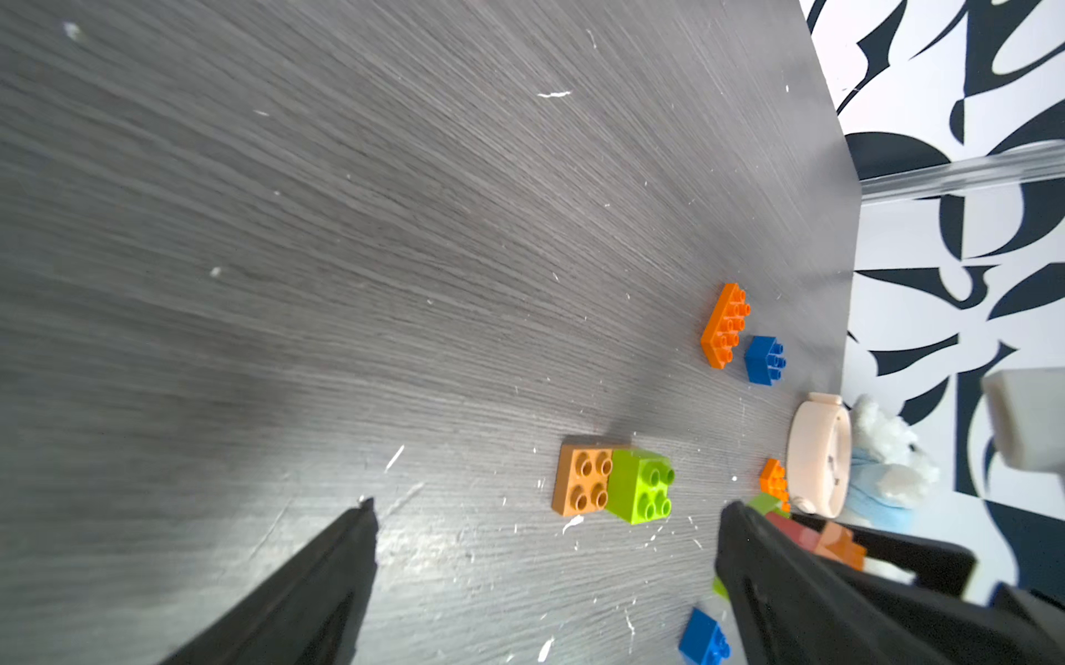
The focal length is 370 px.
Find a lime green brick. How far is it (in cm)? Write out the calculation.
Pixel: (641, 476)
Opposite edges: (608, 483), (667, 489)
Apparent span = √((667 − 608)² + (489 − 483)²) = 59 px
Real span ≈ 3.5 cm
Depth = focal length × real span / apparent span = 370 × 3.5 / 59 = 21.9 cm
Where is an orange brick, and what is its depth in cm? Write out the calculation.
Pixel: (726, 324)
Opposite edges: (710, 363), (741, 289)
Apparent span = √((741 − 710)² + (363 − 289)²) = 80 px
Real span ≈ 6.6 cm
Depth = focal length × real span / apparent span = 370 × 6.6 / 80 = 30.5 cm
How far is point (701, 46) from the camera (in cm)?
28.8
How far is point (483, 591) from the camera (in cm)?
17.0
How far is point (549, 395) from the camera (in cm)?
19.3
